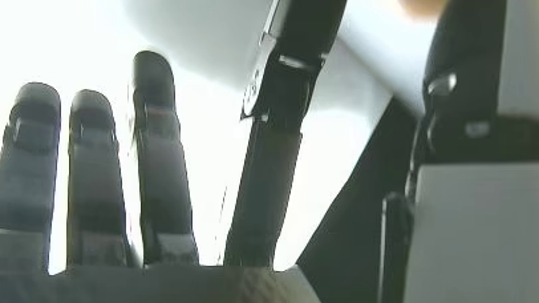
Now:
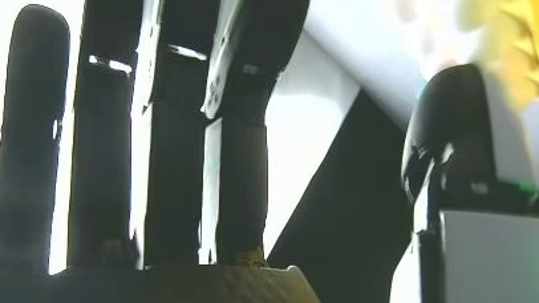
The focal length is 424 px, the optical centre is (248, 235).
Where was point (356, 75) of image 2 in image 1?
[389, 81]
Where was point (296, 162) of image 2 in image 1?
[318, 184]
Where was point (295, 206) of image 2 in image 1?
[314, 229]
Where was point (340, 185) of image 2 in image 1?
[365, 203]
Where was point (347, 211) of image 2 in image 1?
[372, 233]
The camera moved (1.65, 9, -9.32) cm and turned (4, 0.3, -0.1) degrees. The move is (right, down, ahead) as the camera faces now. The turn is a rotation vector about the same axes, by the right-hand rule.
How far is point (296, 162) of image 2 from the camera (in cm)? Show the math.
Same point in image 1: (318, 184)
Lens distortion: small
With the camera's turn undone = (318, 184) rotated by (-4, -0.3, 0.1) degrees = (315, 214)
Shift in y = 214 - 162 = 52 px
Pixels from centre = 214 - 235 = -21 px
Depth = (focal length * move down - pixels from centre * move ahead) / shift = (424 * 9 - (-21) * (-9.32)) / 52 = (3816 - 195.72) / 52 = 3620.28 / 52 = 69.6 cm
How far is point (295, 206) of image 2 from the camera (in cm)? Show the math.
Same point in image 1: (314, 229)
Lens distortion: small
With the camera's turn undone = (314, 229) rotated by (-4, -0.3, 0.1) degrees = (312, 259)
Shift in y = 259 - 206 = 53 px
Pixels from centre = 259 - 235 = 24 px
Depth = (focal length * move down - pixels from centre * move ahead) / shift = (424 * 9 - 24 * (-9.32)) / 53 = (3816 - (-223.68)) / 53 = 4039.68 / 53 = 76.2 cm
